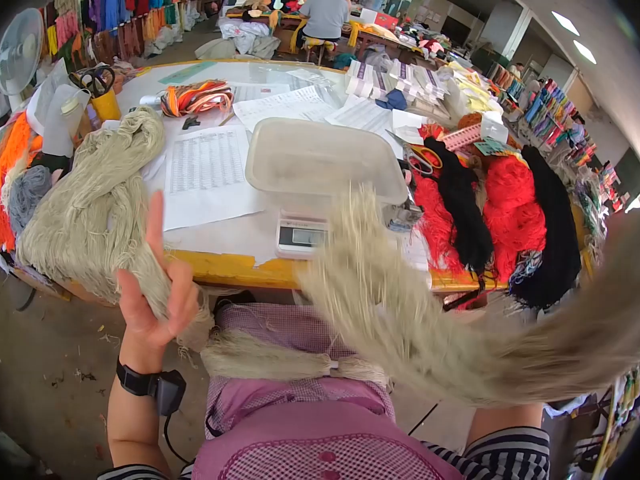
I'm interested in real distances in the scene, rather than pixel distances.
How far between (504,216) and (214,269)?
65.0cm

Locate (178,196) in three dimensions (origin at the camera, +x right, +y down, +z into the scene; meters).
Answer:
(-0.288, -0.090, 0.439)

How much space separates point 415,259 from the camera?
47.6 centimetres

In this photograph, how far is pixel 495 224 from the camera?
50.2cm

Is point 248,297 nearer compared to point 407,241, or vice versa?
point 407,241

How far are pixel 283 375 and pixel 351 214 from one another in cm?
34.7

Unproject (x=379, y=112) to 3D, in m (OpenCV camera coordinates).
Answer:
(0.210, -0.439, 0.755)

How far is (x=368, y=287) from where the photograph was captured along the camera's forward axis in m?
0.284

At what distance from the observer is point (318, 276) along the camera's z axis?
292mm

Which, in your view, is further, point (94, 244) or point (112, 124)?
point (112, 124)

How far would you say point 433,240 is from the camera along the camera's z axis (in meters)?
0.509

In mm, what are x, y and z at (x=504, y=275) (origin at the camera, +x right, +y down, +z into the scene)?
(474, 89, 498)

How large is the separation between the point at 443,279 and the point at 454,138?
50.2 cm

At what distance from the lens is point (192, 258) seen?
1.236ft

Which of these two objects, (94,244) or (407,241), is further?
(407,241)

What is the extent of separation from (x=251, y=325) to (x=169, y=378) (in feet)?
1.063

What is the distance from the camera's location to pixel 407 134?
69.8 cm

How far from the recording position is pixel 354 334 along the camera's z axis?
0.861 ft

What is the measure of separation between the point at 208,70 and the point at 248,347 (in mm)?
992

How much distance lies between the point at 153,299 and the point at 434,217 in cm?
56.9

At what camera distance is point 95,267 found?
1.023 ft
